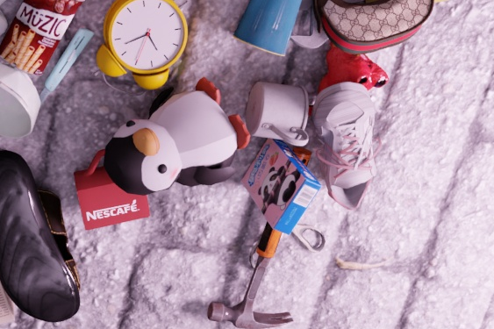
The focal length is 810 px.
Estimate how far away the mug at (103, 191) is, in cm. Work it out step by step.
Edge pixels: (100, 150), (117, 224)
Physical span parallel to the image plane ≈ 11.0 cm
Apparent span = √((117 - 100)² + (224 - 150)²) = 76 px
Distance = focal length · physical span / apparent span = 810 · 11.0 / 76 = 117.2 cm
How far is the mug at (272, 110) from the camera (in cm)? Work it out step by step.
Edge pixels: (291, 85), (291, 145)
Physical span parallel to the image plane ≈ 8.6 cm
Apparent span = 145 - 85 = 60 px
Distance = focal length · physical span / apparent span = 810 · 8.6 / 60 = 116.1 cm
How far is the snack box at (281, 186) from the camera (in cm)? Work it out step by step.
Edge pixels: (305, 165), (267, 223)
Physical span parallel to the image plane ≈ 10.1 cm
Apparent span = √((305 - 267)² + (223 - 165)²) = 69 px
Distance = focal length · physical span / apparent span = 810 · 10.1 / 69 = 118.6 cm
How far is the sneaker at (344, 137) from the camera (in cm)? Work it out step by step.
Edge pixels: (346, 81), (343, 207)
Physical span parallel to the image plane ≈ 18.2 cm
Apparent span = √((346 - 343)² + (207 - 81)²) = 126 px
Distance = focal length · physical span / apparent span = 810 · 18.2 / 126 = 117.0 cm
